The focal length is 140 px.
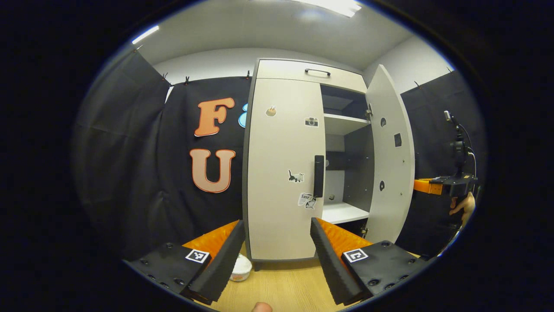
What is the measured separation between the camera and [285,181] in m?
0.45

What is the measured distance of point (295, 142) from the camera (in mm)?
458

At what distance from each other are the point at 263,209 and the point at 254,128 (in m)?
0.32

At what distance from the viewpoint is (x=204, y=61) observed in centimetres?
91.2

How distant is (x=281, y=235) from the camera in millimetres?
434

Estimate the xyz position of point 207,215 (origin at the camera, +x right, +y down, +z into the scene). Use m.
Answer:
(-0.514, 0.495, 0.862)

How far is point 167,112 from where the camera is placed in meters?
0.77

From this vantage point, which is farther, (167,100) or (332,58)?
(332,58)

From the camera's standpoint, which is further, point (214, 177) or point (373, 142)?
point (214, 177)

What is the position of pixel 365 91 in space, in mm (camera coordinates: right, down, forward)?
(430, -358, 491)

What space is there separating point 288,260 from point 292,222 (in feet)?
0.78

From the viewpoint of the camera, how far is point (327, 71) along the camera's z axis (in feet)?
1.61

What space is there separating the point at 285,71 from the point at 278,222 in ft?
2.22

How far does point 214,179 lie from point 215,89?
777 mm

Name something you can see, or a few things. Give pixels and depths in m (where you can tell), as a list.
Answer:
- shoe cabinet (299, 72): 0.488 m
- floor (277, 286)

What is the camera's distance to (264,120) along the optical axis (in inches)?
18.15

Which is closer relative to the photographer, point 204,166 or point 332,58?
point 204,166

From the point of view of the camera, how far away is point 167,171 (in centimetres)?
76.3
